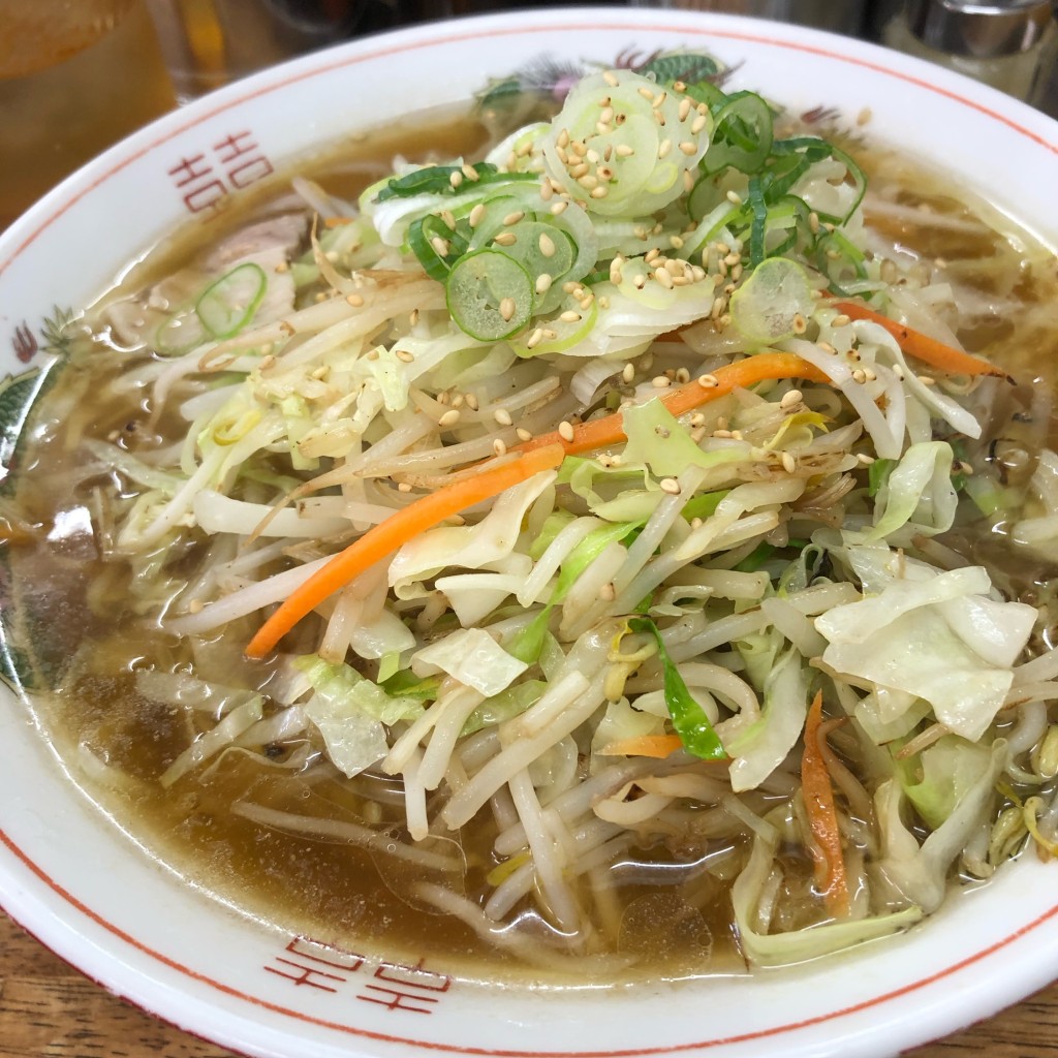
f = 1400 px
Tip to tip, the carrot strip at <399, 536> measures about 6.6 cm.
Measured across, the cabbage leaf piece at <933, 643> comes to 2.5 cm.
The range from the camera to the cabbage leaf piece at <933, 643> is 24.0 cm.
